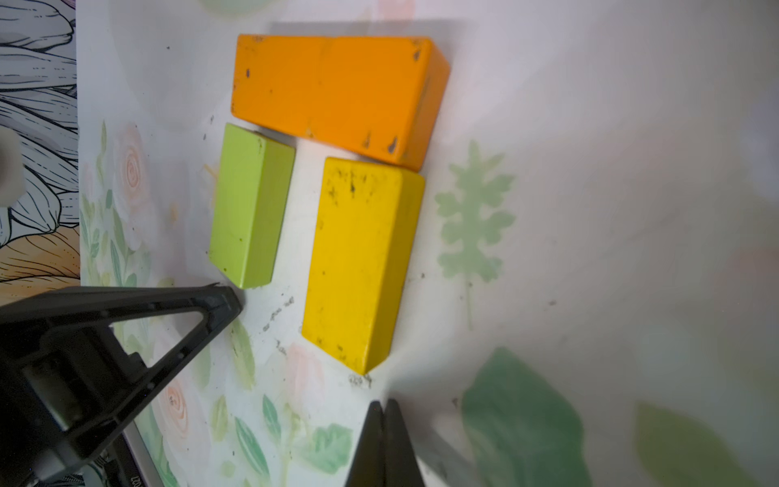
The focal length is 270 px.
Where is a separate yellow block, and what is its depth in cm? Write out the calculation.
Position in the image: (371, 195)
Edge pixels: (346, 365), (376, 164)
Span in pixels = √((376 - 346)² + (365 - 164)²) = 203 px
Physical span ≈ 5.8 cm
Distance = focal length × physical span / span in pixels = 270 × 5.8 / 203 = 7.7 cm
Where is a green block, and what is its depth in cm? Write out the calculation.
Position in the image: (255, 168)
Edge pixels: (237, 286), (260, 135)
Span in pixels = √((260 - 237)² + (286 - 135)²) = 153 px
Physical span ≈ 5.8 cm
Distance = focal length × physical span / span in pixels = 270 × 5.8 / 153 = 10.2 cm
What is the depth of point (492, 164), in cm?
7.2
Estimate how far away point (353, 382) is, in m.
0.106
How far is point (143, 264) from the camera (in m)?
0.224
